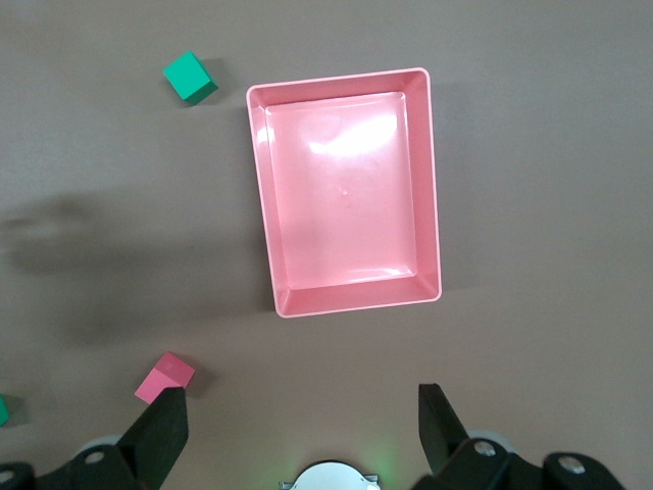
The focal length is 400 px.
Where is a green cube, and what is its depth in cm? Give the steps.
Pixel: (187, 74)
Edge pixels: (176, 89), (205, 68)
Size in pixels = sqrt((205 - 176)**2 + (89 - 68)**2) = 36 px
Actual size ~ 5.1 cm
Distance from the camera = focal length * actual size / size in pixels = 400 * 5.1 / 36 = 56.7 cm
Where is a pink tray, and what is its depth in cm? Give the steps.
Pixel: (343, 143)
Edge pixels: (336, 78), (361, 308)
Size in pixels = sqrt((361 - 336)**2 + (308 - 78)**2) = 231 px
Actual size ~ 32.5 cm
Distance from the camera = focal length * actual size / size in pixels = 400 * 32.5 / 231 = 56.3 cm
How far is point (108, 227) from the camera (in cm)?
63.8
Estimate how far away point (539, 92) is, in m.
0.612
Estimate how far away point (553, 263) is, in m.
0.670
